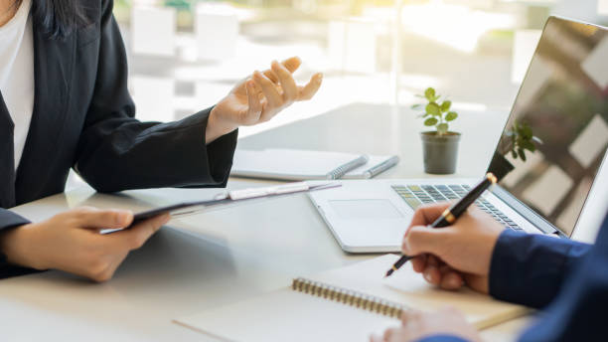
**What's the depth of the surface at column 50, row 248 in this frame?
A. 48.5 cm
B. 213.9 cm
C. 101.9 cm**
C

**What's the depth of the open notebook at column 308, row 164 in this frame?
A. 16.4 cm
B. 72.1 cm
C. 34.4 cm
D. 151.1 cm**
D

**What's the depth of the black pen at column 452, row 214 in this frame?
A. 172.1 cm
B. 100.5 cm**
B

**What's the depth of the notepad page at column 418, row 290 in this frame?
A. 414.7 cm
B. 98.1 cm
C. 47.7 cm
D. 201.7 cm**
B

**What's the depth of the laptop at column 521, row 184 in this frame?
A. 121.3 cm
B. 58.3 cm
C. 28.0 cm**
A

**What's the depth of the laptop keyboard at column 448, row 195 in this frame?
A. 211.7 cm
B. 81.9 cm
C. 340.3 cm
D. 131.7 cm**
D

